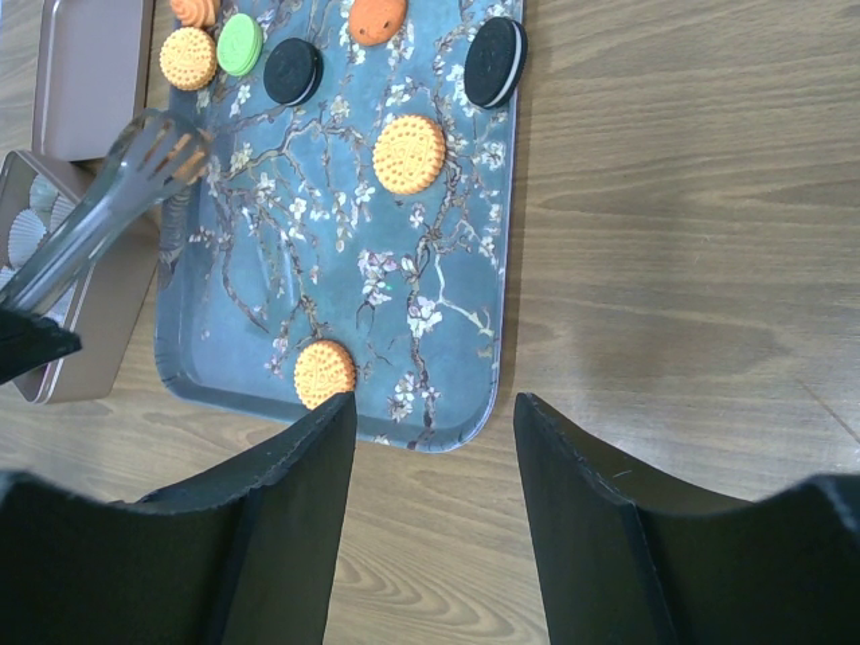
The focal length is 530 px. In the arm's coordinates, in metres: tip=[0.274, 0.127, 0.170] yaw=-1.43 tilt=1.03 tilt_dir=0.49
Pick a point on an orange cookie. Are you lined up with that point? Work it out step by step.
Orange cookie: at (324, 366)
Spot straight below the gripper: (577, 368)
Offset right in the image ≈ -0.161 m
Offset up in the image ≈ 0.002 m
Image right, in the arm's axes = (cos(yaw), sin(yaw)) = (cos(-1.43), sin(-1.43)) = (0.140, -0.990)
Image up, in the arm's axes = (-sin(yaw), cos(yaw)) = (0.990, 0.140)
Move = offset right × image right + offset up × image up = -0.161 × (0.140, -0.990) + 0.002 × (0.990, 0.140) = (-0.021, 0.160) m
New position = tip + move = (0.274, 0.127) + (-0.021, 0.160) = (0.253, 0.287) m
Distance to move = √((-0.021)² + 0.160²) = 0.161 m
Lined up (within 0.02 m)? 0.161 ≥ 0.02, so no
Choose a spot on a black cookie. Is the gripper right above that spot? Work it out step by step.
Black cookie: at (500, 46)
Spot straight below the gripper: (577, 368)
Offset right in the image ≈ -0.027 m
Offset up in the image ≈ 0.173 m
Image right, in the arm's axes = (cos(yaw), sin(yaw)) = (cos(-1.43), sin(-1.43)) = (0.140, -0.990)
Image up, in the arm's axes = (-sin(yaw), cos(yaw)) = (0.990, 0.140)
Move = offset right × image right + offset up × image up = -0.027 × (0.140, -0.990) + 0.173 × (0.990, 0.140) = (0.167, 0.051) m
New position = tip + move = (0.274, 0.127) + (0.167, 0.051) = (0.441, 0.178) m
Distance to move = √(0.167² + 0.051²) = 0.175 m
Lined up (within 0.02 m)? 0.175 ≥ 0.02, so no
